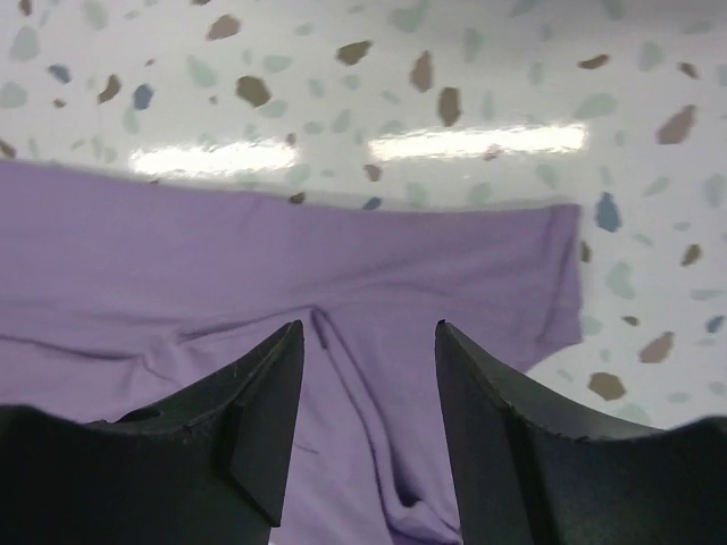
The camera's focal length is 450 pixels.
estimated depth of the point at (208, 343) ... 293 millimeters
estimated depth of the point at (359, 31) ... 241 millimeters
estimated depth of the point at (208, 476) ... 64 millimeters
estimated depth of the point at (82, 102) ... 274 millimeters
